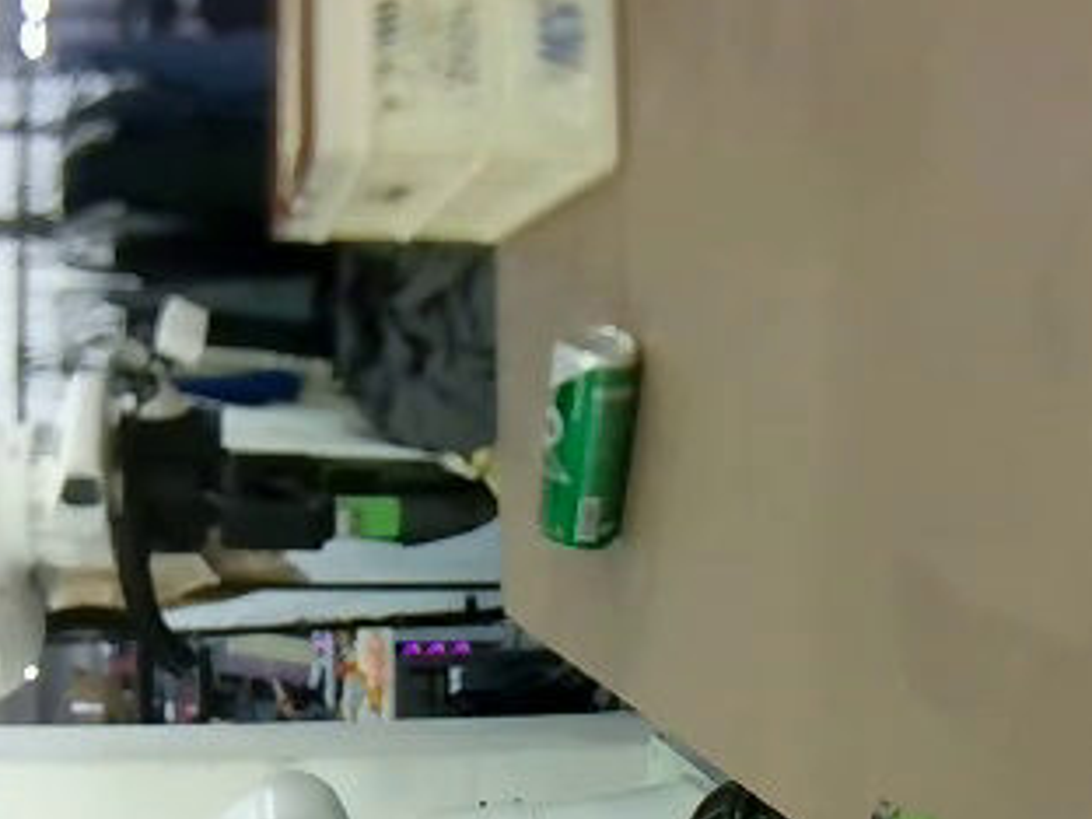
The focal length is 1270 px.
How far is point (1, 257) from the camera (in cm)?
226.8
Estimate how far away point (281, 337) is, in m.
2.11
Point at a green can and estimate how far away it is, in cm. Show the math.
Position in the image: (593, 365)
Endpoints: (578, 548), (600, 328)
Apparent size = sqrt((600 - 578)**2 + (548 - 328)**2) = 221 px
Actual size ~ 14.2 cm
Distance from the camera = focal length * actual size / apparent size = 1270 * 14.2 / 221 = 81.6 cm
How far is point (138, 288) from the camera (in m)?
2.05
